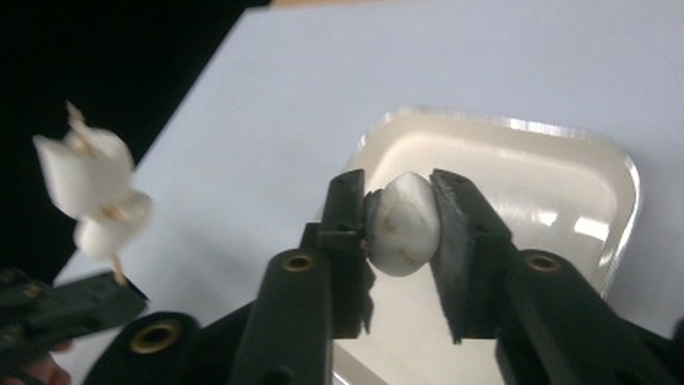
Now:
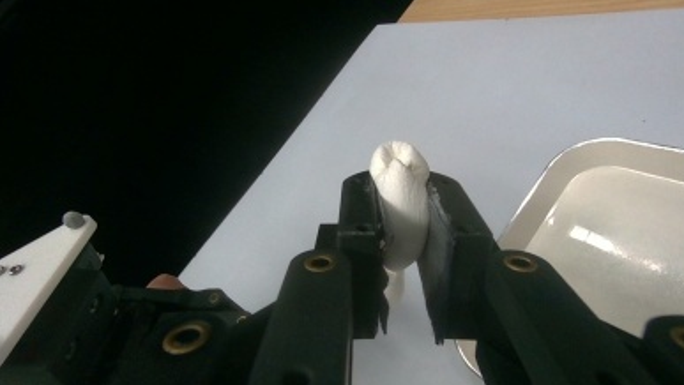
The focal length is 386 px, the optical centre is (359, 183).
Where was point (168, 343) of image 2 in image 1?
on the gripper
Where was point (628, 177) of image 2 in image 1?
[432, 140]
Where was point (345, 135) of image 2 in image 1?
[212, 124]
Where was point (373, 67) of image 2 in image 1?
[241, 54]
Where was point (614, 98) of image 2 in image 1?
[429, 69]
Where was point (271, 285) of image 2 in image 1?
[139, 284]
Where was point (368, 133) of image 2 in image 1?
[233, 120]
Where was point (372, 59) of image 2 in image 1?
[240, 45]
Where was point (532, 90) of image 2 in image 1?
[369, 67]
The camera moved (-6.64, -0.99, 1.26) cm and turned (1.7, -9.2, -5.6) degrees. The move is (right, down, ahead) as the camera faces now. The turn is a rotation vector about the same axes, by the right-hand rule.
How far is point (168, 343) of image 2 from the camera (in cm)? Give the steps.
Same point in image 1: it moves with the camera, so can't triangulate
Depth: about 5.7 cm
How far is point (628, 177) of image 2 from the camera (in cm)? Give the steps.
Same point in image 1: (432, 140)
Lens distortion: small
Without the rotation = (432, 140) rotated by (-1.7, 9.2, 5.6) degrees = (502, 161)
Shift in x = 502 - 628 = -126 px
Pixels from centre = 502 - 359 = 143 px
Depth = (focal length * move right - pixels from centre * move ahead) / shift = (386 * (-6.64) - 143 * 1.26) / (-126) = (-2563.04 - 180.18) / (-126) = -2743.22 / (-126) = 21.8 cm
